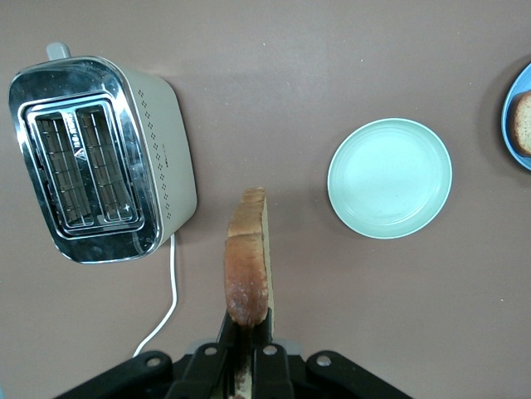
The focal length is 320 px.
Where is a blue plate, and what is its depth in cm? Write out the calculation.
Location: (390, 172)
Opposite edges: (328, 178), (451, 178)
Apparent size = 451 - 328 = 123 px
Actual size ~ 19.9 cm
Depth = focal length * actual size / apparent size = 320 * 19.9 / 123 = 51.8 cm
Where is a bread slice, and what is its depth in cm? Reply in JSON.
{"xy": [247, 261], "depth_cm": 13.6}
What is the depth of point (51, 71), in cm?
36.0
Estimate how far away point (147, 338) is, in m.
0.648
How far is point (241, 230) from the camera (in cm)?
15.7
